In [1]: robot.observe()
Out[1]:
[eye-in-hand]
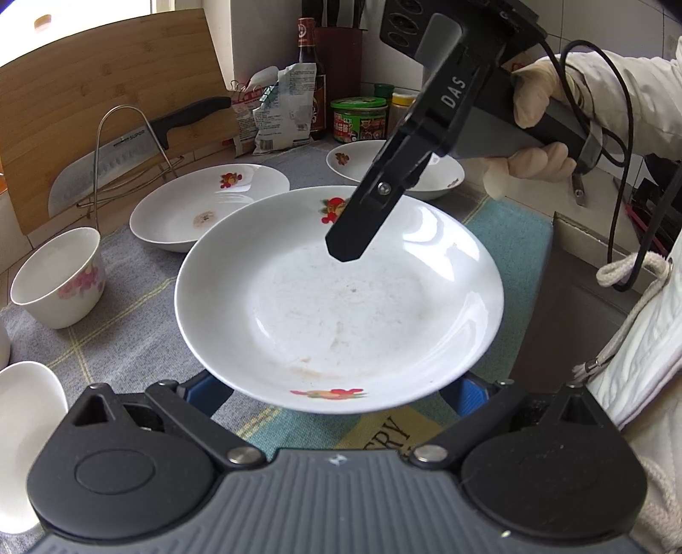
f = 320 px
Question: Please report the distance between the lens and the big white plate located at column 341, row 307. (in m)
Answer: roughly 0.172 m

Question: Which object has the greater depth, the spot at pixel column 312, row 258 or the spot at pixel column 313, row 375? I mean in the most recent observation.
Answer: the spot at pixel column 312, row 258

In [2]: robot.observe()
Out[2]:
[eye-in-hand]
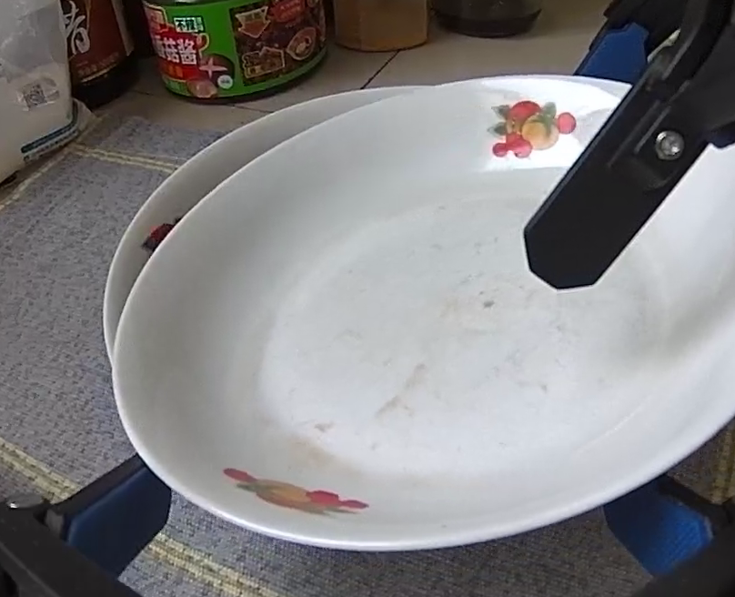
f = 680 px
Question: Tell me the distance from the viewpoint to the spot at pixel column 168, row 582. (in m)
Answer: roughly 0.164 m

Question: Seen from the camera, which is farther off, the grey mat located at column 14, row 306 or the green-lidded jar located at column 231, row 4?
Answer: the green-lidded jar

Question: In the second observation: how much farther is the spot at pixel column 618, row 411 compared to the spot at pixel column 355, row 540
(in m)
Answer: roughly 0.039 m

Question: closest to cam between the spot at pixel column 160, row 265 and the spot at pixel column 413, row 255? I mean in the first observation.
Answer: the spot at pixel column 413, row 255

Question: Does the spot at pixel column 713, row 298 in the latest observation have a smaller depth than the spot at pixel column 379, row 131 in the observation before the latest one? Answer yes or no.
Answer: yes

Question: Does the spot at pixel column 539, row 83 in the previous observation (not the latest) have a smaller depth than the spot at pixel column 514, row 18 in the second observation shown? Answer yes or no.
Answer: yes

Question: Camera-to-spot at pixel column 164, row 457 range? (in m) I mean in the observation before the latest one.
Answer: roughly 0.052 m

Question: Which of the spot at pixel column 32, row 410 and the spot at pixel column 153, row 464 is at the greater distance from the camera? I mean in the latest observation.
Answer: the spot at pixel column 32, row 410

